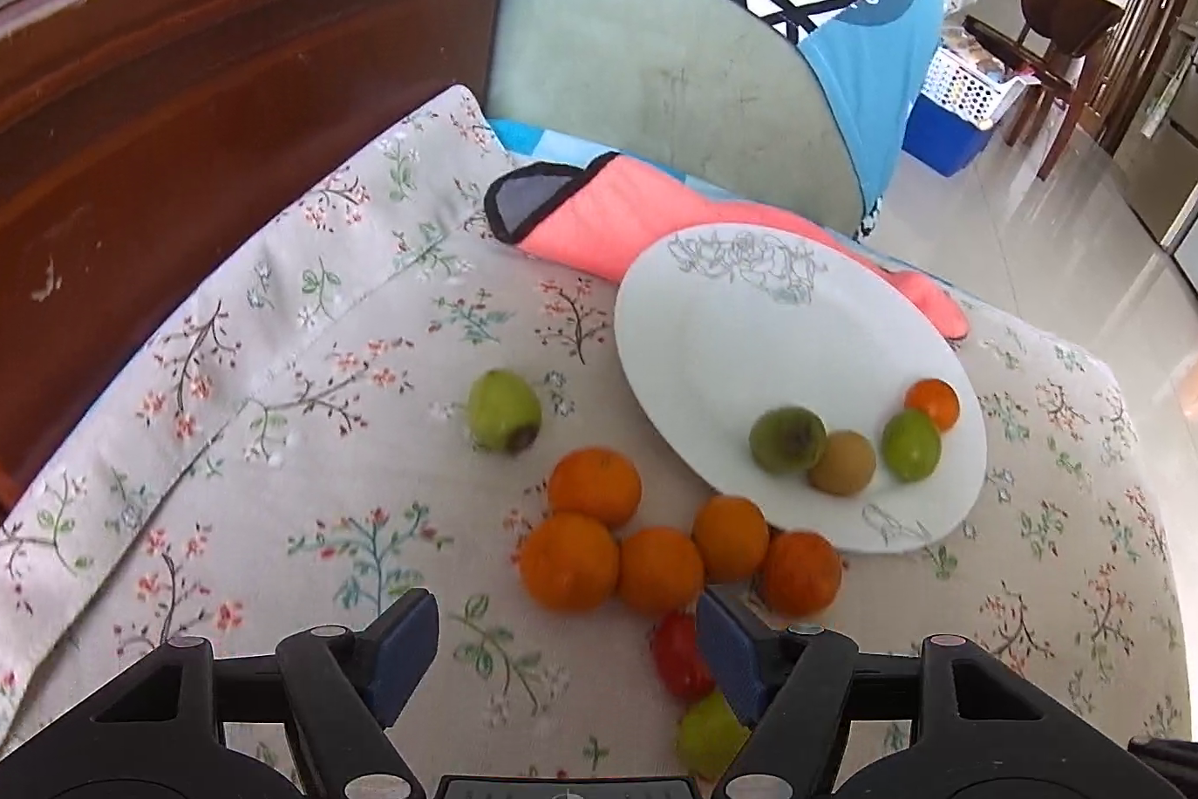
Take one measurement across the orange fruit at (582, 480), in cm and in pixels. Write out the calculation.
Real span ≈ 3.3 cm
Endpoints: (552, 472), (640, 497)
Apparent span = √((640 - 552)² + (497 - 472)²) = 91 px
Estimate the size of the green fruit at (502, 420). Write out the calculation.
Real span ≈ 3.2 cm
Endpoints: (498, 451), (510, 372)
Apparent span = √((510 - 498)² + (451 - 372)²) = 80 px
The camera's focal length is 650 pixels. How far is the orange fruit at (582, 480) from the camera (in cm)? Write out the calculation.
Depth = focal length × real span / apparent span = 650 × 3.3 / 91 = 23.6 cm
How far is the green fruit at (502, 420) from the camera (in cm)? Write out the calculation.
Depth = focal length × real span / apparent span = 650 × 3.2 / 80 = 26.0 cm
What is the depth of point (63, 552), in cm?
17.6
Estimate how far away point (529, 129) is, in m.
0.442
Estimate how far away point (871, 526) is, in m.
0.251
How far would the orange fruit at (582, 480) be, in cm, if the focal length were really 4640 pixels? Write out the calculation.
Depth = focal length × real span / apparent span = 4640 × 3.3 / 91 = 168.3 cm
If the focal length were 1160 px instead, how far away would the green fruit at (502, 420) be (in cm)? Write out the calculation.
Depth = focal length × real span / apparent span = 1160 × 3.2 / 80 = 46.4 cm
